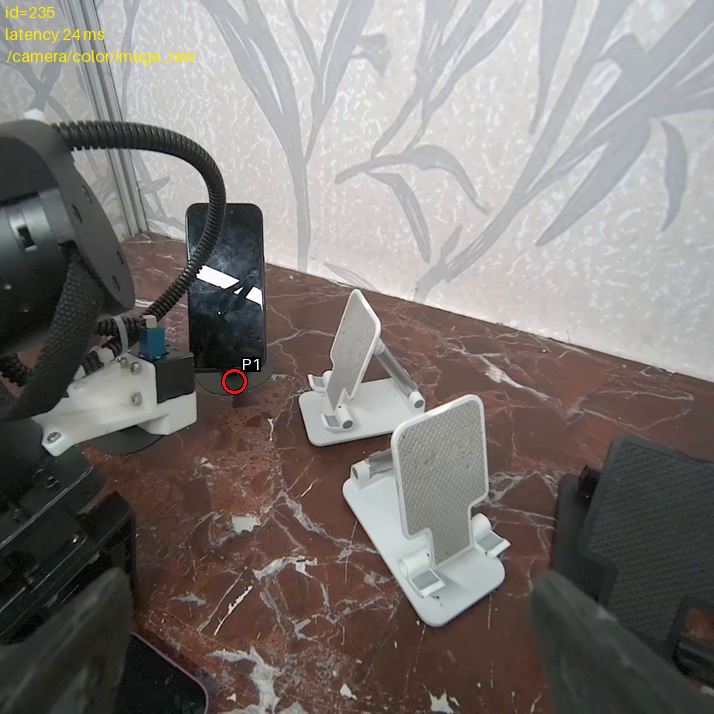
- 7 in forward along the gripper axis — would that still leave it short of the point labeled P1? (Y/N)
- Y
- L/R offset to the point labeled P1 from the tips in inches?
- Left by 3.9 in
